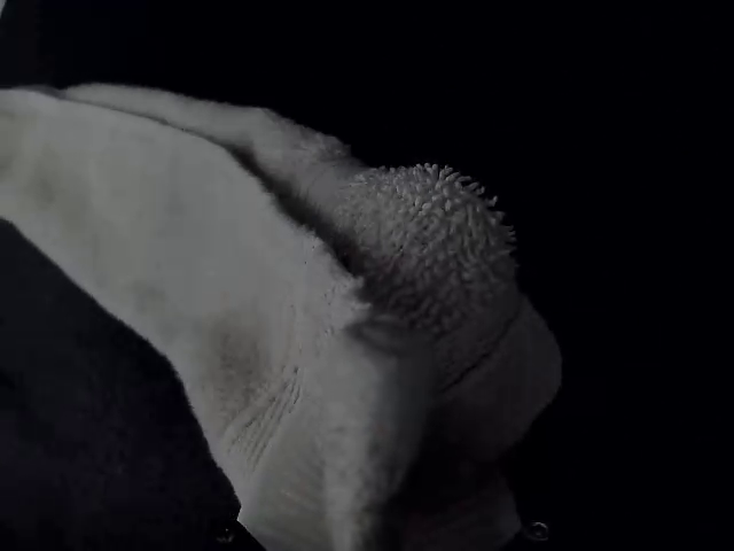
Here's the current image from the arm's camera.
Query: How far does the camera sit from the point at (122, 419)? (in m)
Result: 0.279 m
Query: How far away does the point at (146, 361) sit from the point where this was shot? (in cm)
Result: 26.9 cm
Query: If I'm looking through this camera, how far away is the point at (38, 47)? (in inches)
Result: 16.1 in
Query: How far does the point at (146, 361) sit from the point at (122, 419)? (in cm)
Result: 3.8 cm
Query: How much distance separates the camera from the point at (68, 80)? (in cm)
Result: 35.2 cm
